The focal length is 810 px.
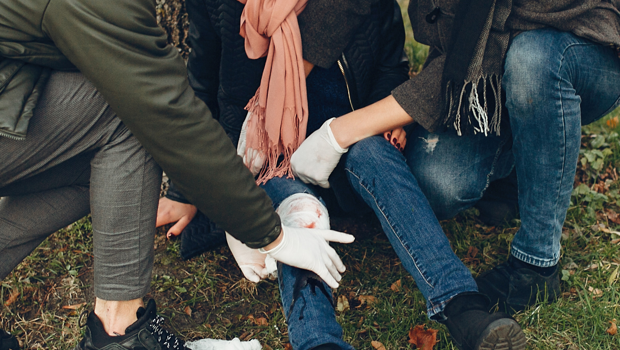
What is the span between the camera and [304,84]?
2.70 meters

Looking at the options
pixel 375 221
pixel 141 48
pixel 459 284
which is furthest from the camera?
pixel 375 221

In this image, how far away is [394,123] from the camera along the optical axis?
2.55 m

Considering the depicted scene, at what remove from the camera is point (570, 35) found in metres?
2.36

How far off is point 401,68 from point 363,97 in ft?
0.55

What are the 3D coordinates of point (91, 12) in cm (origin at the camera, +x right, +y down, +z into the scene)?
(-50, -38, 188)

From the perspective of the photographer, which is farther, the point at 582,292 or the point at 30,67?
the point at 582,292

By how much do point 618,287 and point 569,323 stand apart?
0.26 metres

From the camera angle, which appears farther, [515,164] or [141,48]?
[515,164]

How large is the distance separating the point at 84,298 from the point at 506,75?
61.5 inches

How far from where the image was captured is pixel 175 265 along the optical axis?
290cm

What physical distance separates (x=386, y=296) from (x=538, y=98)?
33.3 inches

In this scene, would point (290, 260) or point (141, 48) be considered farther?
point (290, 260)

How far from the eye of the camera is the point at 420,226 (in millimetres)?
2410

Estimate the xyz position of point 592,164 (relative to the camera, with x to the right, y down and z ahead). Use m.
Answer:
(1.11, -0.04, 3.14)

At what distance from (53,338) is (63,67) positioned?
956mm

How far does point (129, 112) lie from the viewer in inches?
79.2

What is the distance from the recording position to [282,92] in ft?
8.82

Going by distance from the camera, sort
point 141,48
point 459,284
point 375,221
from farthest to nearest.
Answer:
point 375,221, point 459,284, point 141,48

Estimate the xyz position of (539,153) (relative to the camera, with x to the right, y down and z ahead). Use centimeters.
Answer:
(69, -7, 240)

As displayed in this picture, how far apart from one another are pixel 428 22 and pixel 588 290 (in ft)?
3.35

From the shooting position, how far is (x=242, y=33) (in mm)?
2698

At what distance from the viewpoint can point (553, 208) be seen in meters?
2.47
